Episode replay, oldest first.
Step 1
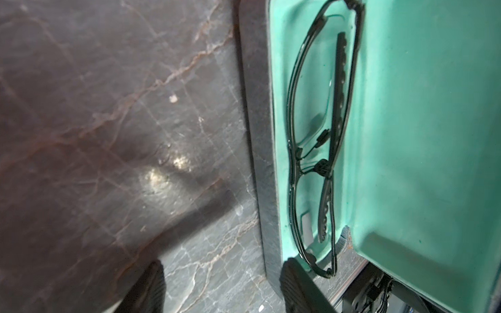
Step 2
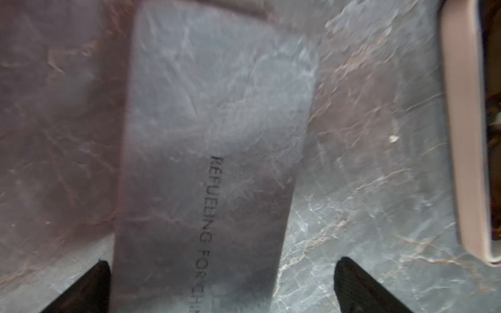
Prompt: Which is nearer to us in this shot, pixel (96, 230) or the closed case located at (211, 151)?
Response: closed case located at (211, 151)

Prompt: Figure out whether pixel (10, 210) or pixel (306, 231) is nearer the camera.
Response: pixel (10, 210)

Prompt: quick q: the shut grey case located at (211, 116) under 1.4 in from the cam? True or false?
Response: false

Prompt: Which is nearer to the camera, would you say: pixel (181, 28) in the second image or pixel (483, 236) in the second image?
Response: pixel (181, 28) in the second image

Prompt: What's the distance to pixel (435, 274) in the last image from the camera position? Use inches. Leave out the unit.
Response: 7.2

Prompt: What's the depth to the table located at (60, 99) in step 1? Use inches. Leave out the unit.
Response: 2.3

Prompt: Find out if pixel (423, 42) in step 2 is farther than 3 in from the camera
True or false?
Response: true

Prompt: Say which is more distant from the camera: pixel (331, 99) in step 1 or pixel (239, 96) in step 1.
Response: pixel (331, 99) in step 1

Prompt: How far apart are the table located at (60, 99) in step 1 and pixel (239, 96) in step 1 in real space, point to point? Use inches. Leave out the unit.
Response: 2.6

